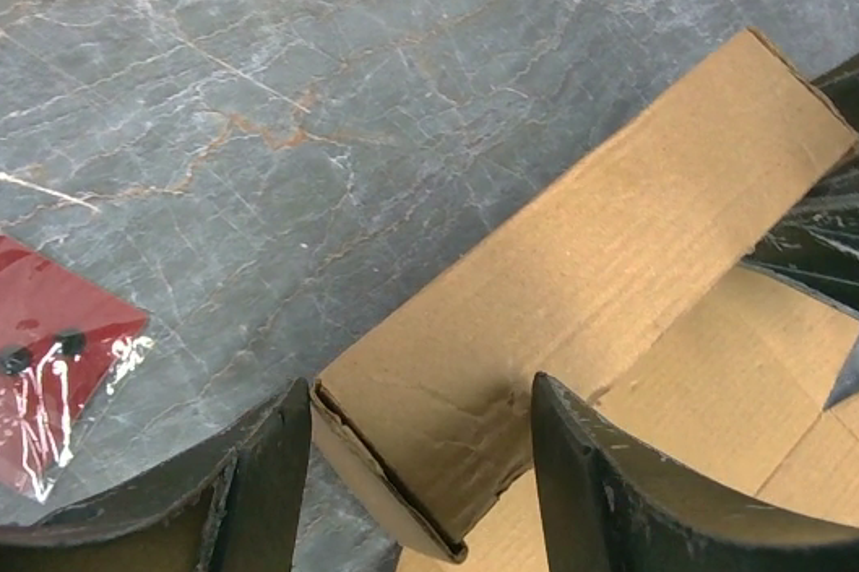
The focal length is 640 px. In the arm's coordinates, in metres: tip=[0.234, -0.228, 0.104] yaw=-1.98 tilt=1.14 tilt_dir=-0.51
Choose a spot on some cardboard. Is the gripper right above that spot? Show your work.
Cardboard: pixel (578, 283)
Going straight down, the gripper lands at: (418, 396)
Gap right in the image ~ 0.043 m
Gap up in the image ~ 0.031 m
Image right, in the arm's axes = (cos(yaw), sin(yaw)) = (cos(-1.98), sin(-1.98)) = (-0.398, -0.917)
Image up, in the arm's axes = (-sin(yaw), cos(yaw)) = (0.917, -0.398)
Move = gap right * image right + gap up * image up = 0.043 * (-0.398, -0.917) + 0.031 * (0.917, -0.398) = (0.011, -0.052) m
Target = tip + move = (0.234, -0.228) + (0.011, -0.052) = (0.245, -0.280) m
Length of the move = sqrt(0.011**2 + (-0.052)**2) = 0.053 m
Lined up (within 0.02 m)? 0.053 >= 0.02, so no
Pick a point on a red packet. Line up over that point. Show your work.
Red packet: pixel (8, 359)
Going straight down, the gripper lands at: (418, 396)
Gap right in the image ~ -0.123 m
Gap up in the image ~ 0.022 m
Image right, in the arm's axes = (cos(yaw), sin(yaw)) = (cos(-1.98), sin(-1.98)) = (-0.398, -0.917)
Image up, in the arm's axes = (-sin(yaw), cos(yaw)) = (0.917, -0.398)
Move = gap right * image right + gap up * image up = -0.123 * (-0.398, -0.917) + 0.022 * (0.917, -0.398) = (0.069, 0.104) m
Target = tip + move = (0.234, -0.228) + (0.069, 0.104) = (0.303, -0.124) m
Length of the move = sqrt(0.069**2 + 0.104**2) = 0.125 m
Lined up before moving (within 0.02 m)? 0.125 >= 0.02, so no
